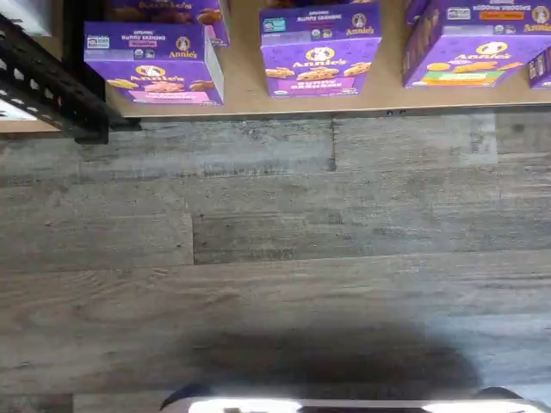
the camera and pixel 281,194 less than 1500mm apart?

Yep

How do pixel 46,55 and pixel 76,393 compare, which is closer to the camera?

Pixel 46,55

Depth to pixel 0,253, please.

Around 855mm

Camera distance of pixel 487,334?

Around 828mm

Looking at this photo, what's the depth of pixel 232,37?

Around 802mm

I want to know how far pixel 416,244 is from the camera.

Around 840mm

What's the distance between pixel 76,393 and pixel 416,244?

Around 595mm

